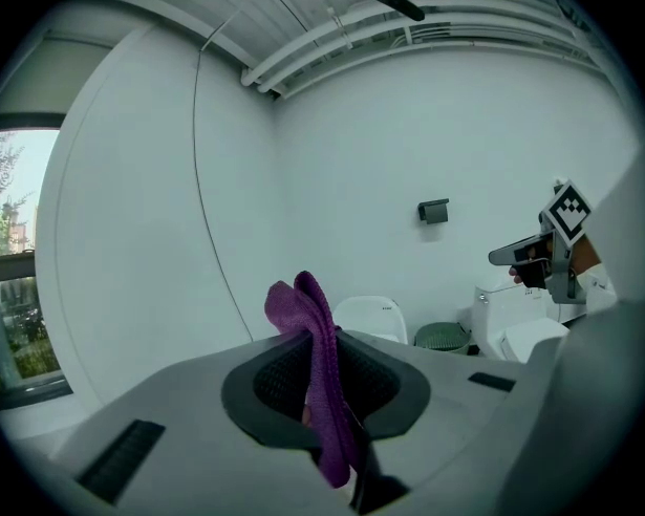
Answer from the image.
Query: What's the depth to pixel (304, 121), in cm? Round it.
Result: Maybe 122 centimetres.
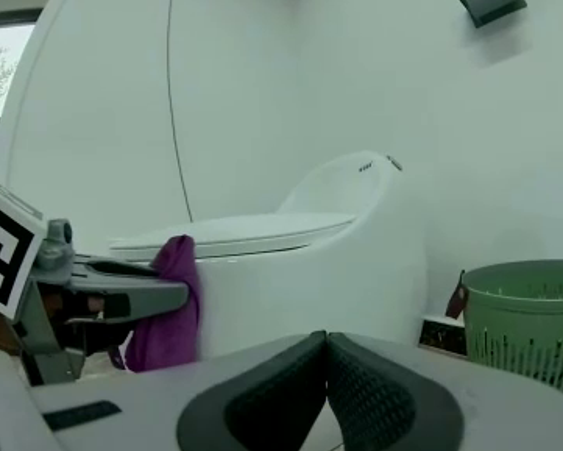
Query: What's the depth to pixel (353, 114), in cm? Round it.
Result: Maybe 97 centimetres.
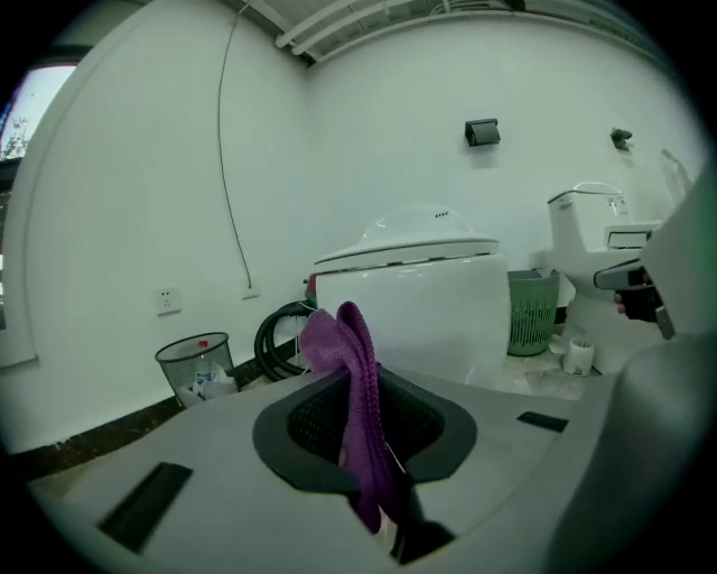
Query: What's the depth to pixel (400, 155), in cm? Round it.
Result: Maybe 87 centimetres.
